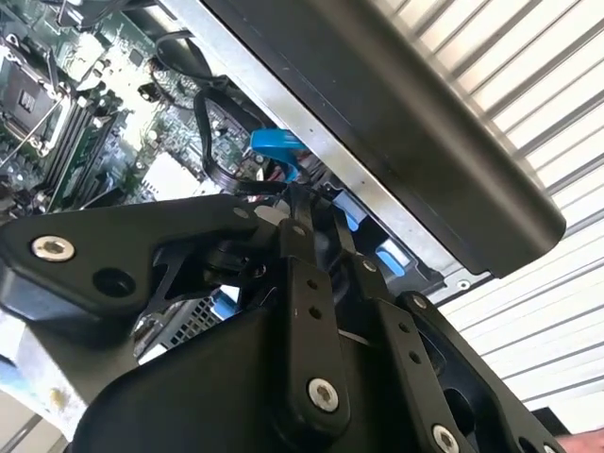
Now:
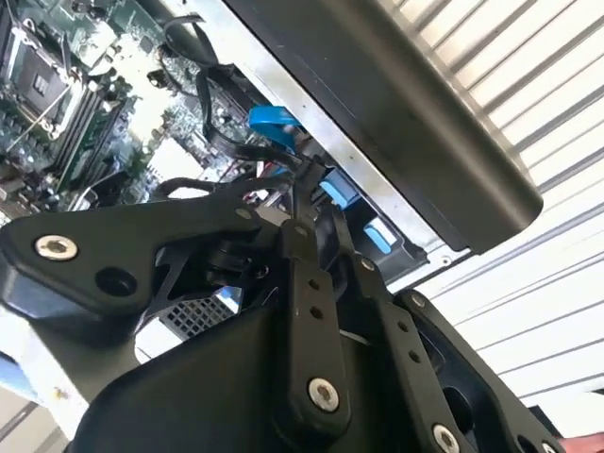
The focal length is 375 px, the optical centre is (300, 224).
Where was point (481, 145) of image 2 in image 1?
[500, 166]
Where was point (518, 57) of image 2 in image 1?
[522, 61]
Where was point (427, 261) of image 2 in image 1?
[444, 285]
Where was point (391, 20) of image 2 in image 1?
[401, 37]
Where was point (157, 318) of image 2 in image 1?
[160, 343]
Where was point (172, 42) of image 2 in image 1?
[163, 55]
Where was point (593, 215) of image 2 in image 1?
[600, 218]
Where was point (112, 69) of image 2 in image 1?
[101, 83]
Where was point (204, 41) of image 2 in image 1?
[196, 53]
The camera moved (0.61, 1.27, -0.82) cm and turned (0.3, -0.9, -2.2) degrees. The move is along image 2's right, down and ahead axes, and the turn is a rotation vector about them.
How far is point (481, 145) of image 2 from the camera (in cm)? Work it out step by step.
Match in image 1: (500, 166)
Lens distortion: small
Without the rotation = (500, 166) rotated by (-0.3, 0.9, 2.2) degrees = (510, 175)
Shift in y = 175 - 145 = 30 px
Pixels from centre = 175 - 224 = -49 px
Depth = (focal length · move down - pixels from centre · move ahead) / shift = (375 · 1.27 - (-49) · (-0.82)) / 30 = (476.25 - 40.18) / 30 = 436.07 / 30 = 14.5 cm
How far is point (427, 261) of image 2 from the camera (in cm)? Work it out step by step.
Match in image 1: (444, 285)
Lens distortion: small
Without the rotation = (444, 285) rotated by (-0.3, 0.9, 2.2) degrees = (448, 293)
Shift in y = 293 - 261 = 32 px
Pixels from centre = 293 - 224 = 69 px
Depth = (focal length · move down - pixels from centre · move ahead) / shift = (375 · 1.27 - 69 · (-0.82)) / 32 = (476.25 - (-56.58)) / 32 = 532.83 / 32 = 16.7 cm
